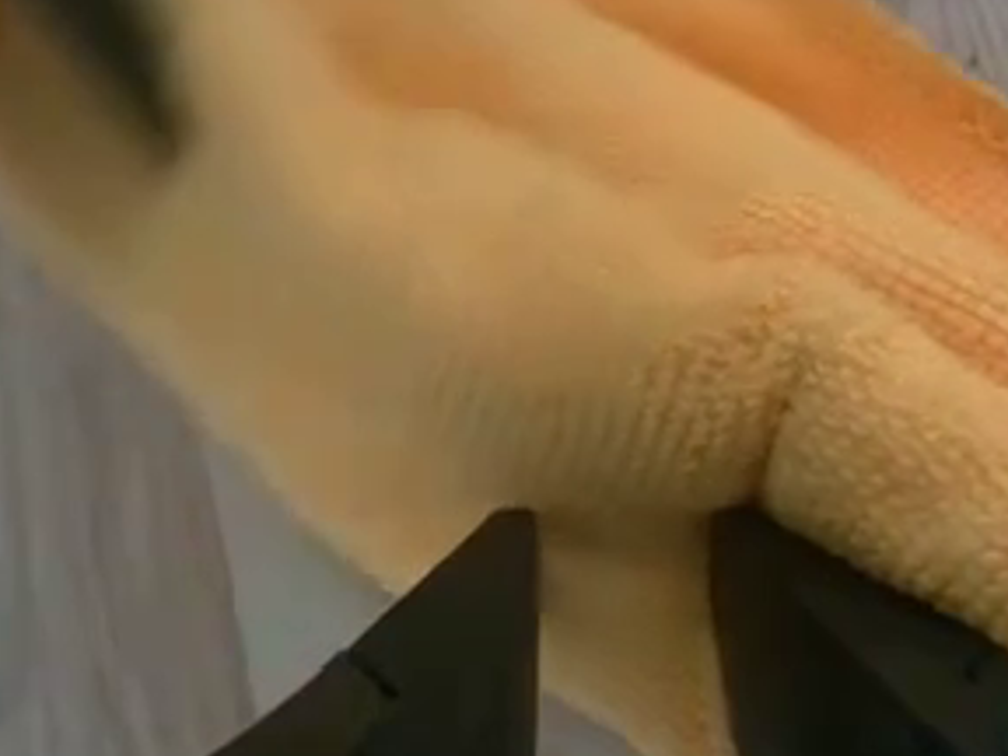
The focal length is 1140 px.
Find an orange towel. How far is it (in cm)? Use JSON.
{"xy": [799, 418], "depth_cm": 8.7}
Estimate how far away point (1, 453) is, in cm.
13.9
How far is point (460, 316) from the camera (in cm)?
9.7
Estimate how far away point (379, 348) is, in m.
0.102
